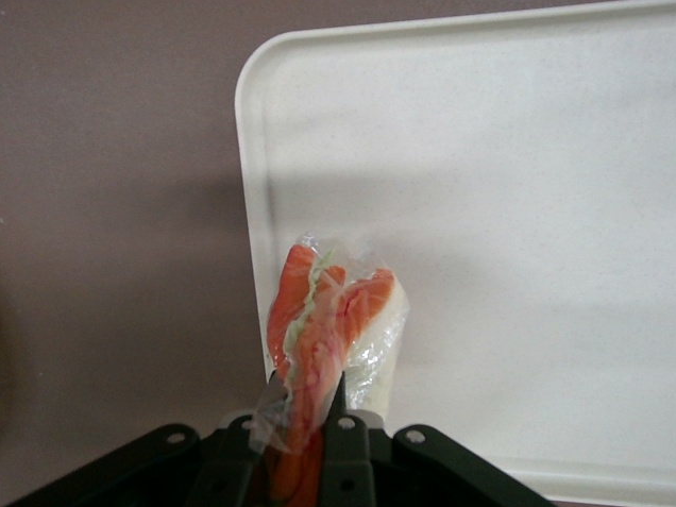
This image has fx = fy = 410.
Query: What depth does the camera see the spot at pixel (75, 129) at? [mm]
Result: About 244 millimeters.
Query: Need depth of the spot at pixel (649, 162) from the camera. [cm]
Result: Approximately 19.9 centimeters.
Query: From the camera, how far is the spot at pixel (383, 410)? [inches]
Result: Maybe 6.8 inches.
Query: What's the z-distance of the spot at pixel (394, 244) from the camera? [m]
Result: The camera is 0.230 meters from the spot at pixel (394, 244).
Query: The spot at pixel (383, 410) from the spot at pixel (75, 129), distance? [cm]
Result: About 23.4 centimeters.
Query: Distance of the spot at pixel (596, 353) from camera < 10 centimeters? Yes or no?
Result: no
